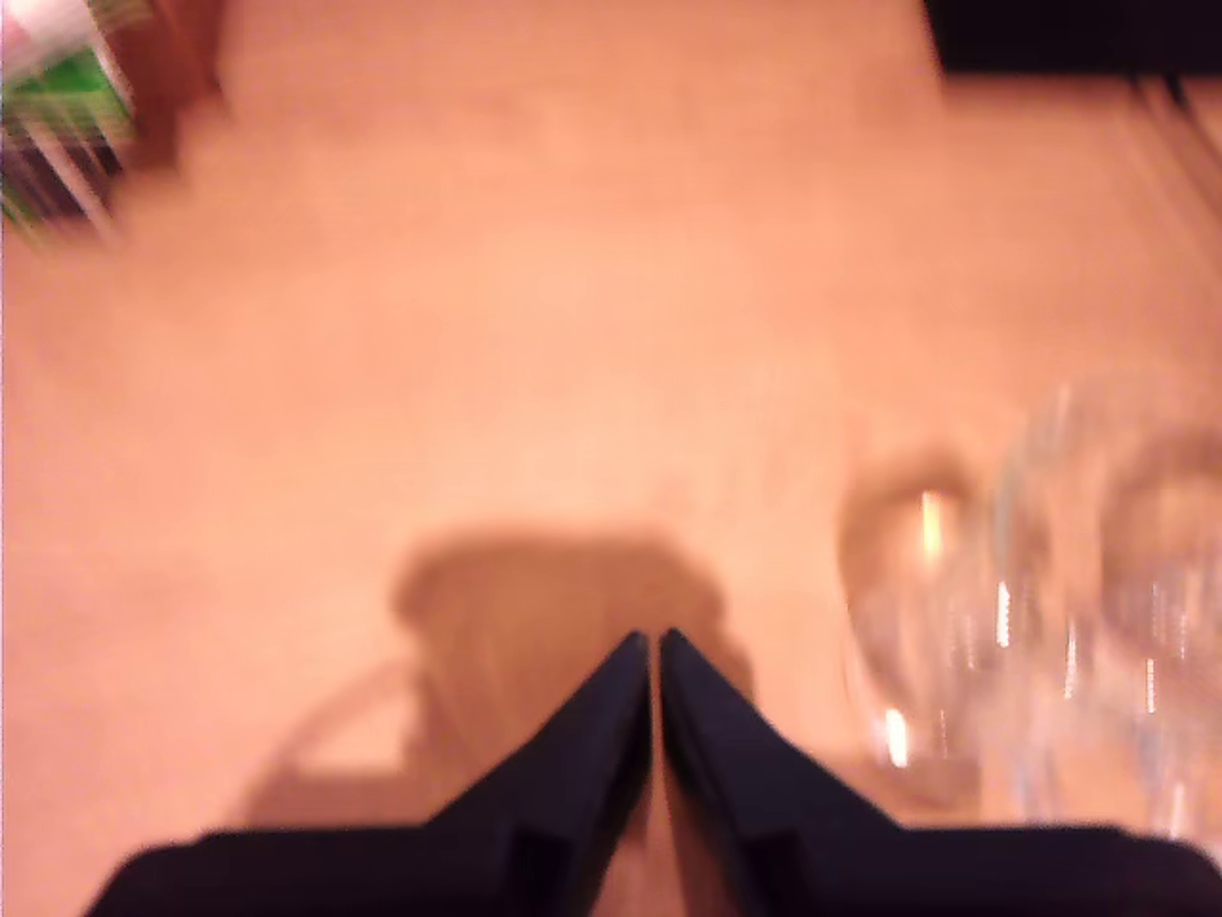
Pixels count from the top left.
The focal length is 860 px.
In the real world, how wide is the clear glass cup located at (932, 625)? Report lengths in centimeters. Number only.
5.5
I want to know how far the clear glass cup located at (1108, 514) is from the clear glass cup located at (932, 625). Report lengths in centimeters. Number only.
7.3
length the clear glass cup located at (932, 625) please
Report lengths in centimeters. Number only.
10.4
